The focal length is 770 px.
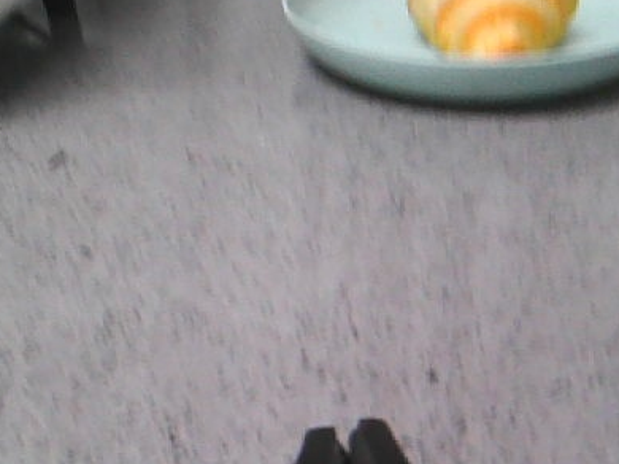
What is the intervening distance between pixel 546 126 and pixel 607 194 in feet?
0.201

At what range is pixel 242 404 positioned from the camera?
206mm

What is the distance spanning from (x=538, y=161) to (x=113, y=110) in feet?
0.647

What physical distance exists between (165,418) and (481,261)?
0.378 ft

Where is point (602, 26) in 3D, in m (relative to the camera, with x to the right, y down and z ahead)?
(0.159, -0.112, 0.424)

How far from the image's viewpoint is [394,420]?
19.8 cm

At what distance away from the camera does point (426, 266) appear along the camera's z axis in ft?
0.838

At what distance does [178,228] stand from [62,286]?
1.83 inches

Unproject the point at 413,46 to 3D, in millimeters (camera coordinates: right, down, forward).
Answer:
(56, -99, 420)

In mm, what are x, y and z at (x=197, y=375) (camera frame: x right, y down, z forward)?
(-31, 40, 217)

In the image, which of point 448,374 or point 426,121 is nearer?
point 448,374

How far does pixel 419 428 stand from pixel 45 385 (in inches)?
4.06

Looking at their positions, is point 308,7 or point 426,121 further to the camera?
point 308,7

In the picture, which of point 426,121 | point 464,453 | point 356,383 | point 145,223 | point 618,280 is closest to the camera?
point 464,453

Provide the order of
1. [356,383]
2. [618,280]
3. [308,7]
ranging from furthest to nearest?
1. [308,7]
2. [618,280]
3. [356,383]

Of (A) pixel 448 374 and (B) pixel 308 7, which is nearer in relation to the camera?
(A) pixel 448 374

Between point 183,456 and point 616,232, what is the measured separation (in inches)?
6.54

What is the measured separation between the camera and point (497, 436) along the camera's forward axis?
0.192 meters

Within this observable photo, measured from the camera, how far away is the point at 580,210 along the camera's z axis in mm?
280

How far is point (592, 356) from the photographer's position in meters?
0.214

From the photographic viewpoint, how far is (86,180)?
1.040ft

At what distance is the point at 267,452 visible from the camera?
19.2 centimetres

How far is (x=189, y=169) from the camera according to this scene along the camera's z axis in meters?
0.323
